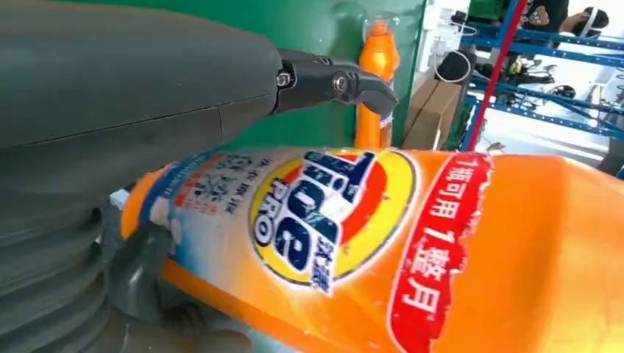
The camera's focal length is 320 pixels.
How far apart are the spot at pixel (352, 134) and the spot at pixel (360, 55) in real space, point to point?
7.0 in
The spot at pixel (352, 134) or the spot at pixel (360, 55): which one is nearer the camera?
the spot at pixel (360, 55)
